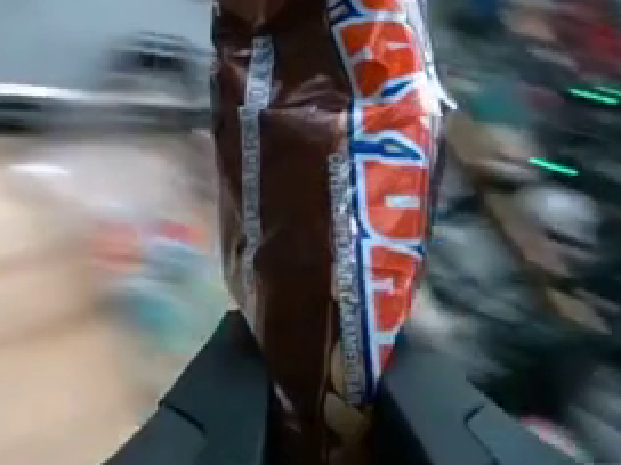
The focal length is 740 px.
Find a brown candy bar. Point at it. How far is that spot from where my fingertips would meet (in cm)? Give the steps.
Where the fingertips would meet: pixel (301, 351), depth ≈ 11.0 cm
Brown candy bar: pixel (327, 90), depth ≈ 8.6 cm
Forward = object depth - fingertip depth = 8.6 - 11.0 = -2.4 cm
Right of the fingertips ≈ 0.1 cm
Down from the fingertips ≈ -3.4 cm
Distance = sqrt(forward^2 + right^2 + down^2) = sqrt((-2.4)^2 + 0.1^2 + (-3.4)^2) = 4.2 cm
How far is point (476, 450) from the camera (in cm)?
6.6
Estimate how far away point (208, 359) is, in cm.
8.6
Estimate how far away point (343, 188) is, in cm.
8.4
